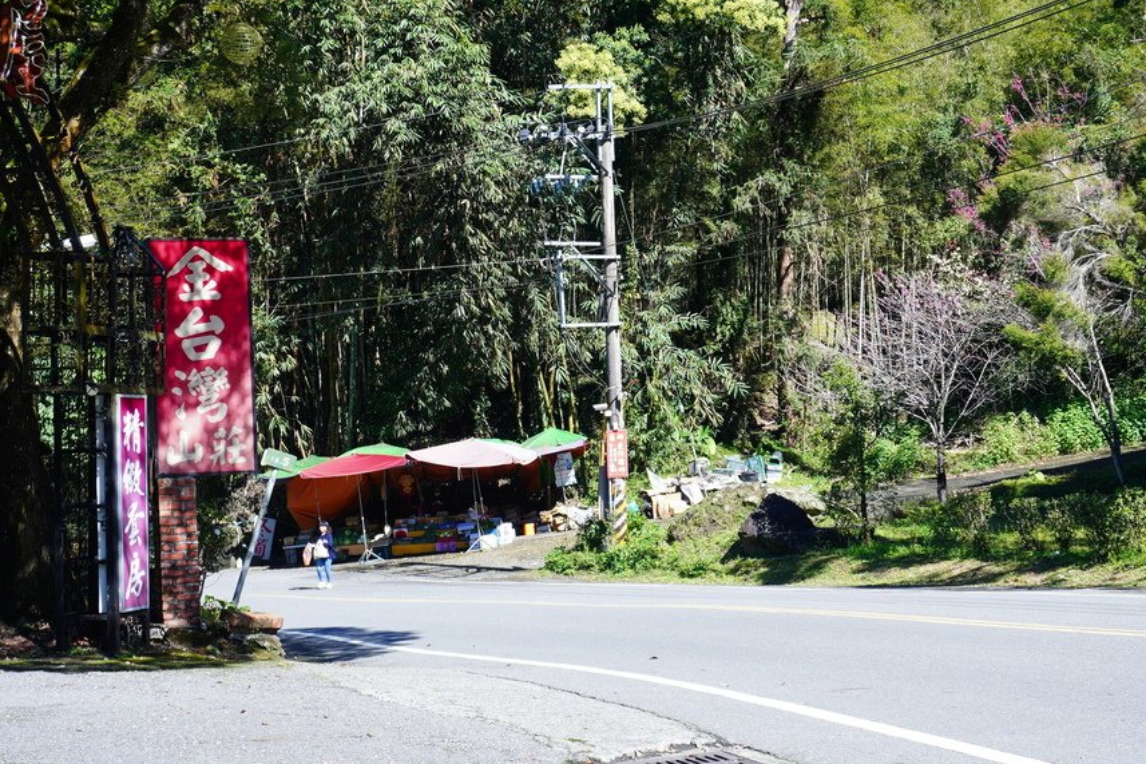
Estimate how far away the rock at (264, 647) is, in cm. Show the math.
Edge pixels: (242, 641), (284, 648)
Actual size ~ 38.2 cm
Size in the image = sqrt((284 - 242)**2 + (648 - 641)**2) = 43 px
Focal length ~ 1300 px
Distance from the camera = focal length * actual size / size in the image = 1300 * 38.2 / 43 = 1154.9 cm
